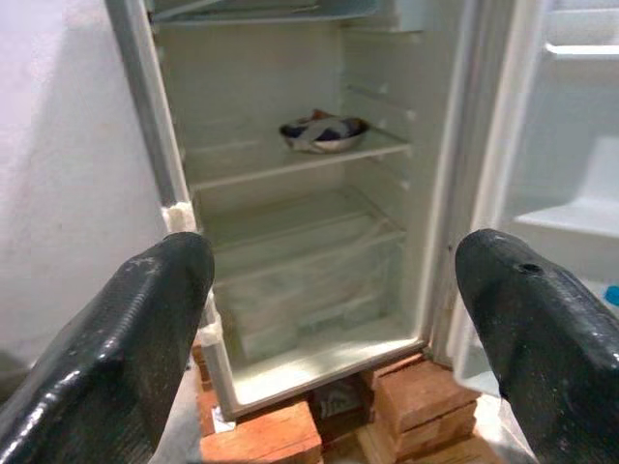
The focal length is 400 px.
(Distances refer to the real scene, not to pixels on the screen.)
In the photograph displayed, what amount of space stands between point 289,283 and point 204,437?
1.053 feet

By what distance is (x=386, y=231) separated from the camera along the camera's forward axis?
776mm

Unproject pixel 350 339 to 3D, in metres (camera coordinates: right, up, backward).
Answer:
(0.084, -0.228, -0.833)

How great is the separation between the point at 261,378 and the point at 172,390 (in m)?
0.73

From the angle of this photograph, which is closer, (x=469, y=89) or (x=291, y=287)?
(x=469, y=89)

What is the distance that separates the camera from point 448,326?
75.5 centimetres

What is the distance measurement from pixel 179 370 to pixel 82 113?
2.837 ft

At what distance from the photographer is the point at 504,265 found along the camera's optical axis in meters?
0.08

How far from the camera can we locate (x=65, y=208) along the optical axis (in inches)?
33.58

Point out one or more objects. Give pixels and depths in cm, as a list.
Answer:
- dish (324,132): 65.7 cm

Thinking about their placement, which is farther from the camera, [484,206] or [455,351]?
[455,351]

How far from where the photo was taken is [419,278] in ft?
2.50

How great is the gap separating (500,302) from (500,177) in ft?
1.74

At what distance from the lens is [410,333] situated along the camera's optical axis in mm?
833

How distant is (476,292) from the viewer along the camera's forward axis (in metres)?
0.09

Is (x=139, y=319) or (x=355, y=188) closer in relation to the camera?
(x=139, y=319)

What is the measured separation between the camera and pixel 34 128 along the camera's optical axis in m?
0.77

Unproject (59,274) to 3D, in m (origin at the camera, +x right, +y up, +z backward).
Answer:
(-0.585, -0.097, -0.913)
